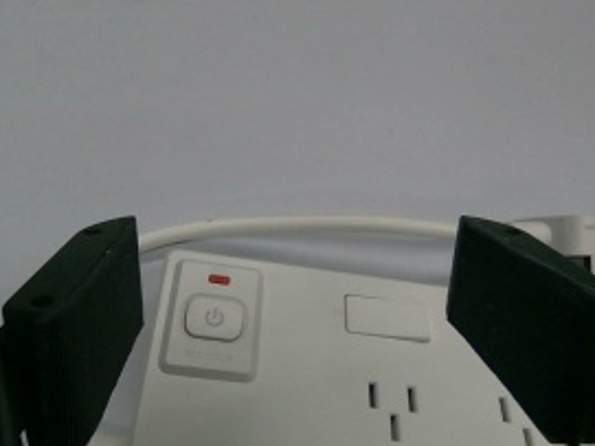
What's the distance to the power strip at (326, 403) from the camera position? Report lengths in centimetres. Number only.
14.4
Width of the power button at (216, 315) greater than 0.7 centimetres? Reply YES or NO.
YES
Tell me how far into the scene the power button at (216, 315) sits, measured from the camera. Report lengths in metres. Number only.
0.151
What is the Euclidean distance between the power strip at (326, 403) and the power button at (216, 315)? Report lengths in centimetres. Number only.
4.3
